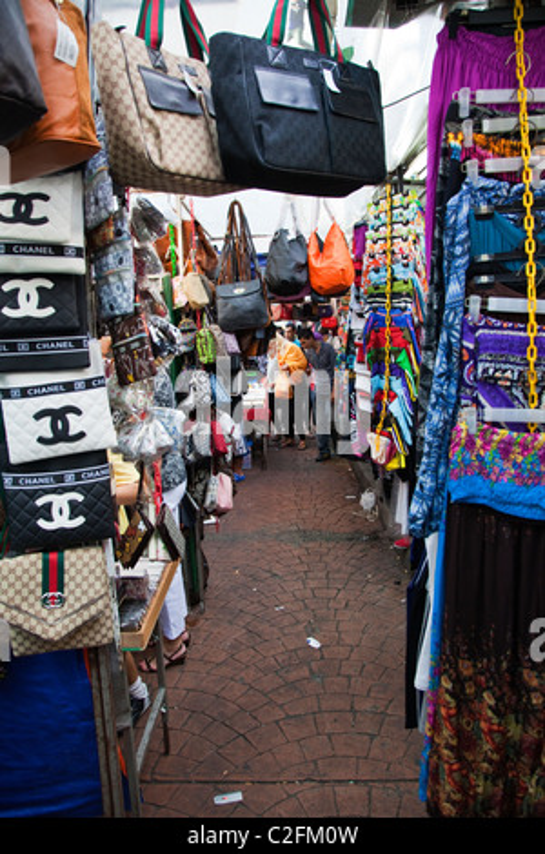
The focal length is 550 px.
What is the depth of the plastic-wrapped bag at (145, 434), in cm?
274.6
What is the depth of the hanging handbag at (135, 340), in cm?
261.5
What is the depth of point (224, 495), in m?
4.54
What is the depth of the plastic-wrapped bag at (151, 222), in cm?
301.2
